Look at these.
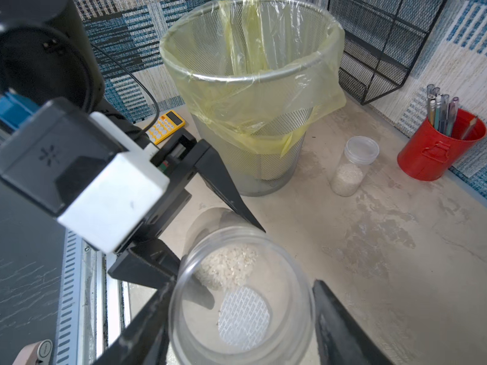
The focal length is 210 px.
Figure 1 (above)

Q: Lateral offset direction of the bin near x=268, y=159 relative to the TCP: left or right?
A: Right.
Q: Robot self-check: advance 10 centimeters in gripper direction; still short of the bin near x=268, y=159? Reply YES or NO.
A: YES.
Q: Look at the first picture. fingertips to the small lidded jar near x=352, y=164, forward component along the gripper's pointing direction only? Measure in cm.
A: Approx. 29.6 centimeters.
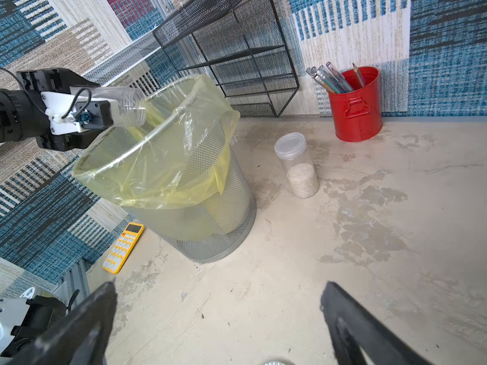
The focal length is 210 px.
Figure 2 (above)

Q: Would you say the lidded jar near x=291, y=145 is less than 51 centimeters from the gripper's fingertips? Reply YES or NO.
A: YES.
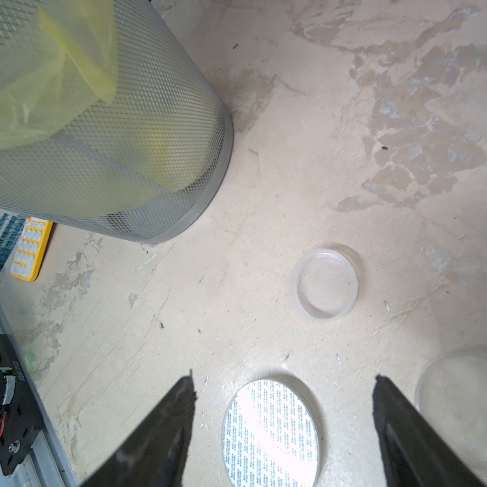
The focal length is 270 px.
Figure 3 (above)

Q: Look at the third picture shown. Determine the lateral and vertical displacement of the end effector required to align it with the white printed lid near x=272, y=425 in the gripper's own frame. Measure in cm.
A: Left: 1.0 centimeters / down: 12.8 centimeters.
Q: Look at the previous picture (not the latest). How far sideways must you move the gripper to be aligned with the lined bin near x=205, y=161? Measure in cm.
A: Left: 2.4 centimeters.
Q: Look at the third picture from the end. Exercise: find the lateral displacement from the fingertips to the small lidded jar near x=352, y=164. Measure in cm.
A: Right: 20.4 centimeters.
